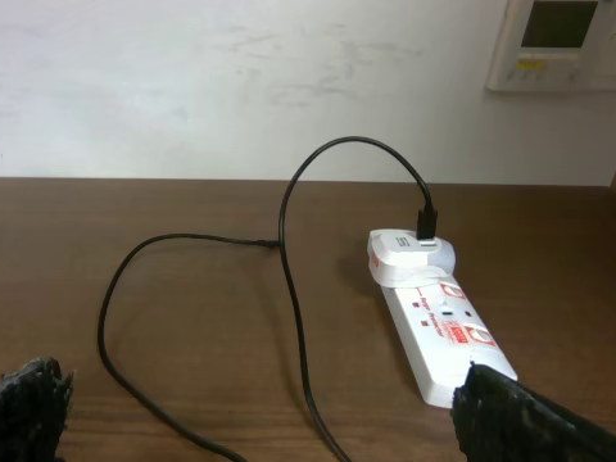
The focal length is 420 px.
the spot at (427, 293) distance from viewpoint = 36.7 cm.
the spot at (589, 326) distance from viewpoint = 39.5 cm.
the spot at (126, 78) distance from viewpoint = 53.5 cm.
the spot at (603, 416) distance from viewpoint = 31.0 cm.
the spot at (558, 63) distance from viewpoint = 57.9 cm.
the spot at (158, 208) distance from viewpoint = 52.7 cm.
